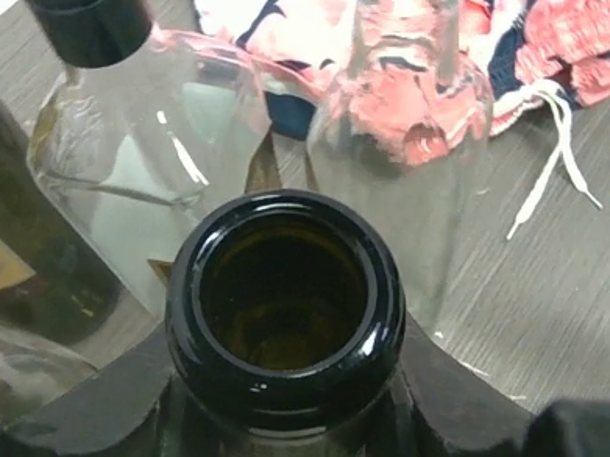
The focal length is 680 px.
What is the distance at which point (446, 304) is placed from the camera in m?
0.38

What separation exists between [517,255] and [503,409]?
0.32 metres

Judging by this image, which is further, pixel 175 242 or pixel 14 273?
pixel 14 273

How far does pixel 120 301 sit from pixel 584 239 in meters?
0.27

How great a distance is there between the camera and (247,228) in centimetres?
9.8

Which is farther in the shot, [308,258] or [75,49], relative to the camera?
[75,49]

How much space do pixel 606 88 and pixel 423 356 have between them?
1.255ft

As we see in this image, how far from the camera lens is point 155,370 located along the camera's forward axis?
9.6cm

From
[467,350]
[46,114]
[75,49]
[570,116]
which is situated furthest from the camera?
[570,116]

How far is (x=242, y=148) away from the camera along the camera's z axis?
228mm

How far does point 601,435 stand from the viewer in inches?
1.47

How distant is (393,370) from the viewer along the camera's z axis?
95mm

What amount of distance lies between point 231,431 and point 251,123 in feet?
0.50

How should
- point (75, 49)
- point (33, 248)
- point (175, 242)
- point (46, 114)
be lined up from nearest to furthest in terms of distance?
point (75, 49), point (46, 114), point (175, 242), point (33, 248)

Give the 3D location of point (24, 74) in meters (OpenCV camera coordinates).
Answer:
(-0.205, -0.113, 0.489)

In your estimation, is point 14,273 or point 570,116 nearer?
point 14,273

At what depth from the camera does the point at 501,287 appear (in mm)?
380

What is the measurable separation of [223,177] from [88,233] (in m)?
0.06

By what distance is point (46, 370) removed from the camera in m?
0.18

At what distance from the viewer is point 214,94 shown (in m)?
0.21

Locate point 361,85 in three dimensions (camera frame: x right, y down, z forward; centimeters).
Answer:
(1.5, -3.9, 18.5)

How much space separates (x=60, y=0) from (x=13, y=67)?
373 mm

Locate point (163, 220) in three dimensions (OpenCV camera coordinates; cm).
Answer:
(-4.6, -0.3, 21.7)
